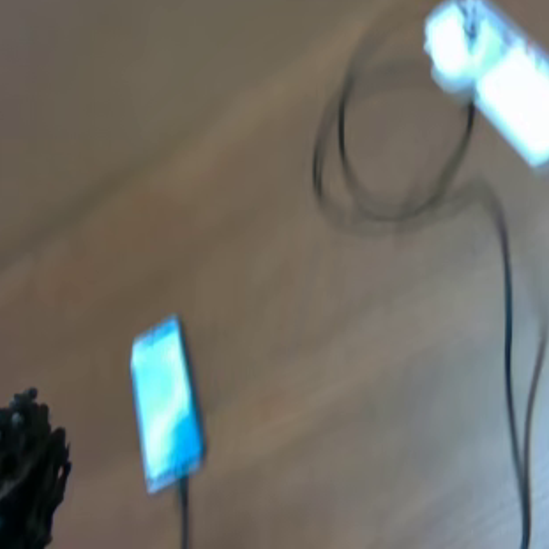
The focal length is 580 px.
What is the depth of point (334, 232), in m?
0.603
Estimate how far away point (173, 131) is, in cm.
76.9
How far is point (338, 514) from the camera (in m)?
0.489
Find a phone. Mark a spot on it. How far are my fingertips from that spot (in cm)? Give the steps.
Where the fingertips would meet: at (352, 438), depth ≈ 9.5 cm
Phone: at (172, 440), depth ≈ 58.9 cm
Forward = object depth - fingertip depth = 58.9 - 9.5 = 49.4 cm
Right of the fingertips ≈ -18.7 cm
Down from the fingertips ≈ 18.4 cm
Total distance = √(forward² + right² + down²) = √(49.4² + (-18.7)² + 18.4²) = 55.9 cm
